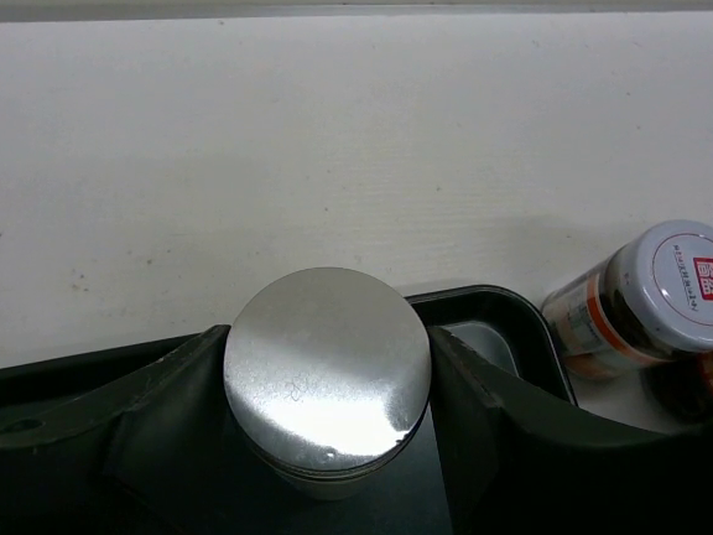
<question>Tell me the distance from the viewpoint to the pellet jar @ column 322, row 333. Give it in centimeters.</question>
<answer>13.4 cm</answer>
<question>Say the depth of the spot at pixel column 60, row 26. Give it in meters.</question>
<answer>0.353 m</answer>
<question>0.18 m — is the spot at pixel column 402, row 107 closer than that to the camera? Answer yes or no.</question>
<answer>no</answer>
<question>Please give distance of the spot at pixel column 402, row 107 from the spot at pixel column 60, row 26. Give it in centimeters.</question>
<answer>26.0 cm</answer>
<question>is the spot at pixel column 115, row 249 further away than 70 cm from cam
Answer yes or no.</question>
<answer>no</answer>
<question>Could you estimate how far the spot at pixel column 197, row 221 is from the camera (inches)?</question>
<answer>12.1 in</answer>
